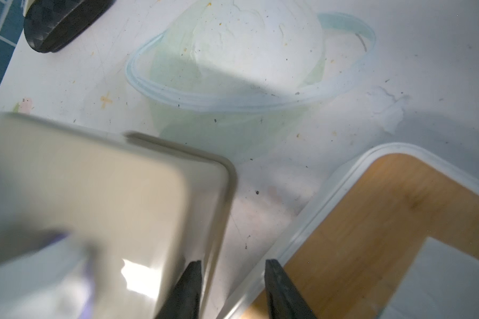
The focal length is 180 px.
What's the straight-line gap from fingertip to the white tissue paper @ (439, 288), in centimeters? No need to be exact.
Answer:
9cm.
